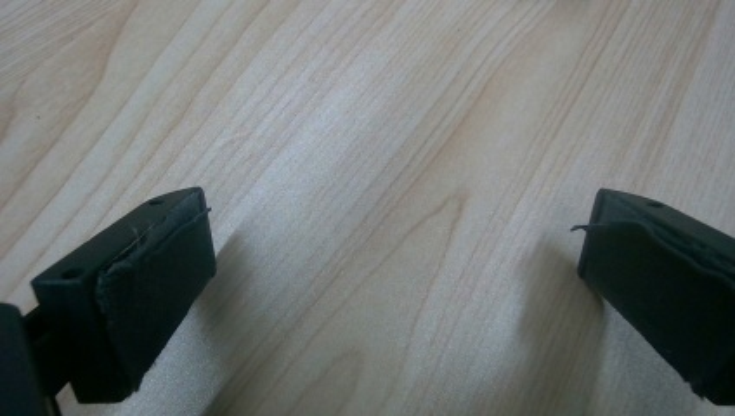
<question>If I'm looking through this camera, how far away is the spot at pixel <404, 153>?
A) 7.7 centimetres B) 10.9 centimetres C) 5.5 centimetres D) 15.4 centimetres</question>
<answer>B)</answer>
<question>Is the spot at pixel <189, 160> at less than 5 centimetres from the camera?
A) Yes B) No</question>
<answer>B)</answer>
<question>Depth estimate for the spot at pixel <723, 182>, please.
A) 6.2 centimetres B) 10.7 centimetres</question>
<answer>B)</answer>
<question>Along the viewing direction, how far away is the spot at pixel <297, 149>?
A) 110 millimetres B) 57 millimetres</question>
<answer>A)</answer>
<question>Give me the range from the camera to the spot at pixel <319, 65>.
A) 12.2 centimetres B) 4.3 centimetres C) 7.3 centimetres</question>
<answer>A)</answer>
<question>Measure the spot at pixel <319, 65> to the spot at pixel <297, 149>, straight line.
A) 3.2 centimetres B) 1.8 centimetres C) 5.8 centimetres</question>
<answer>A)</answer>
